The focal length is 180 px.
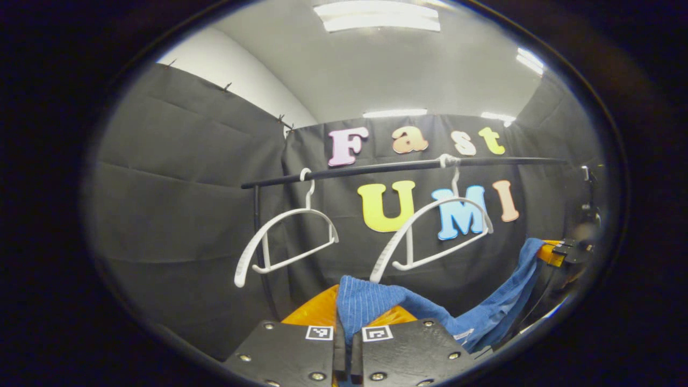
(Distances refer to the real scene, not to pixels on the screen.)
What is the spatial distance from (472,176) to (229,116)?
58.60 inches

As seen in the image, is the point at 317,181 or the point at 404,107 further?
the point at 404,107

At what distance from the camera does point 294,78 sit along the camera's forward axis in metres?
1.578

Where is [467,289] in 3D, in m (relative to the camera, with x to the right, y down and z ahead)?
(0.671, 0.589, 0.611)

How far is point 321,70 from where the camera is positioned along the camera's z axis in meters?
1.484

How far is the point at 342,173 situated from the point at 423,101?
8.755ft

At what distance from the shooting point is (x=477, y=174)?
814 mm

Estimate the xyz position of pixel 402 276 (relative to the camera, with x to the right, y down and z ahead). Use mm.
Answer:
(292, 463, 732)

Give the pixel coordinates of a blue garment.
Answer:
(376,303)

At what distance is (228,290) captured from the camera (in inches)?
21.95

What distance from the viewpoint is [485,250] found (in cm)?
65.3

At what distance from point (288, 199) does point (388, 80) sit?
204.1 cm

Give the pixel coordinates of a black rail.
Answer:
[376,169]

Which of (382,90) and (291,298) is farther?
(382,90)

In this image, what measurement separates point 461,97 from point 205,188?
3.156 metres

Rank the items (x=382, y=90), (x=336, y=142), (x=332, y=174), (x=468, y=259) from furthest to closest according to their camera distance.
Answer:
(x=382, y=90) → (x=336, y=142) → (x=468, y=259) → (x=332, y=174)

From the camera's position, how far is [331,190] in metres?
1.025

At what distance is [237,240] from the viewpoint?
2.345 feet

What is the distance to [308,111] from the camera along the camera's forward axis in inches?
91.82
